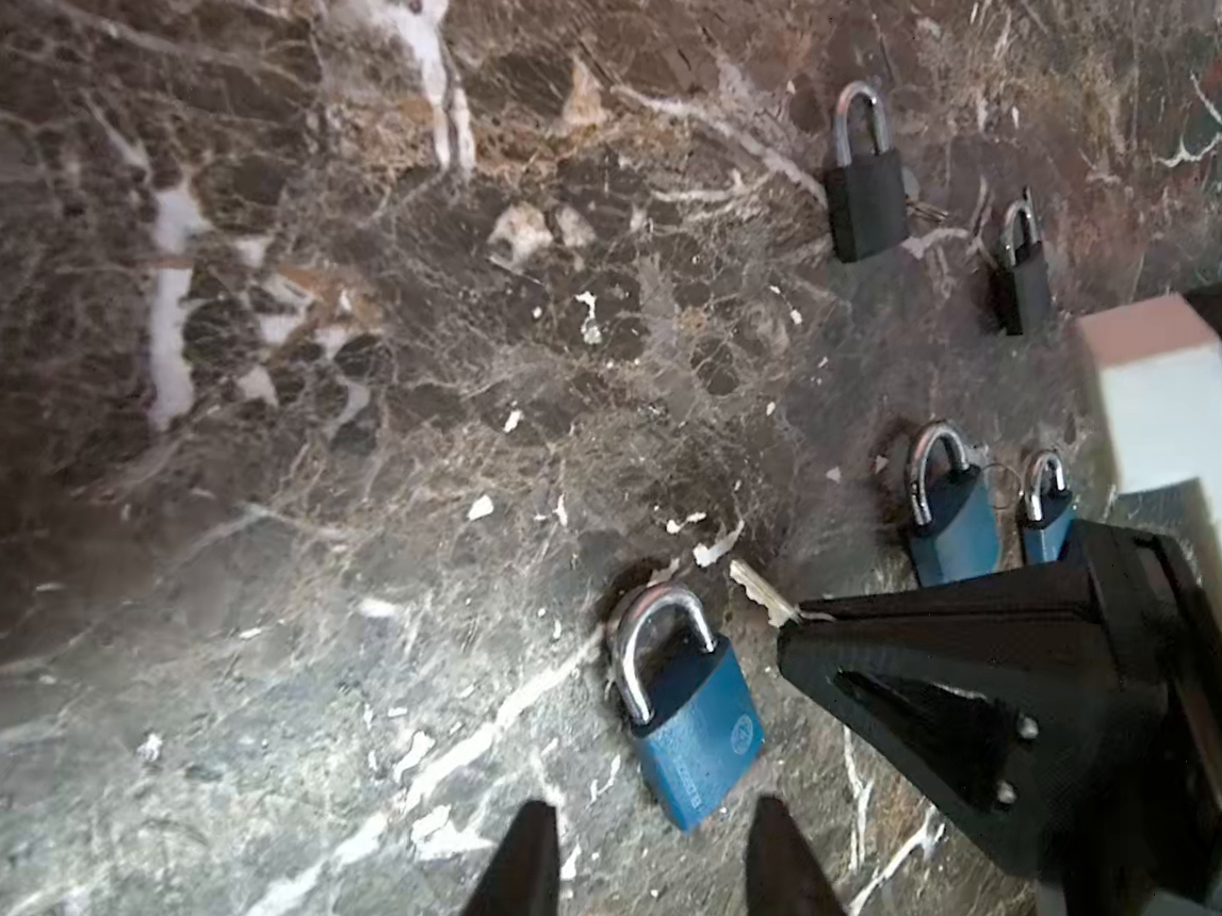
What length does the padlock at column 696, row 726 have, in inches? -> I'd say 2.5 inches.
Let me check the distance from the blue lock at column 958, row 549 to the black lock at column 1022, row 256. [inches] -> Somewhere around 5.0 inches.
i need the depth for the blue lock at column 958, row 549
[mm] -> Looks like 276 millimeters.
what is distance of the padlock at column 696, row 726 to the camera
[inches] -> Close to 7.6 inches.
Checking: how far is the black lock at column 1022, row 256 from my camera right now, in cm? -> Roughly 31.3 centimeters.
